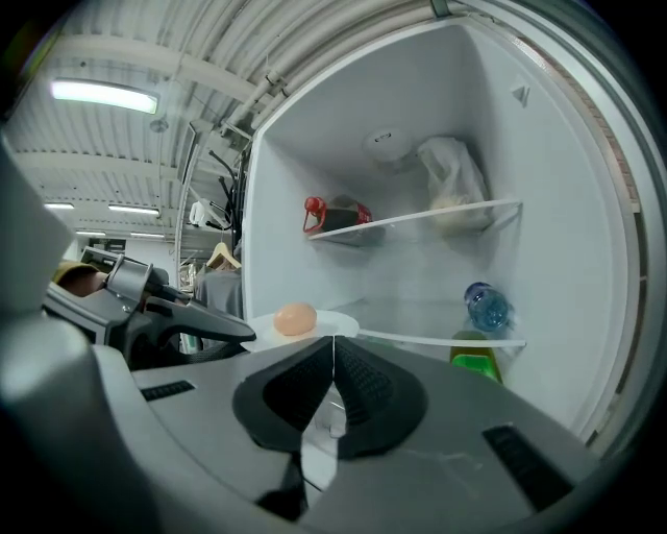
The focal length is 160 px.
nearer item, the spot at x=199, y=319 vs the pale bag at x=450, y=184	the spot at x=199, y=319
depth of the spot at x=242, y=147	1.395 m
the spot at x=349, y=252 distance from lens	0.511 m
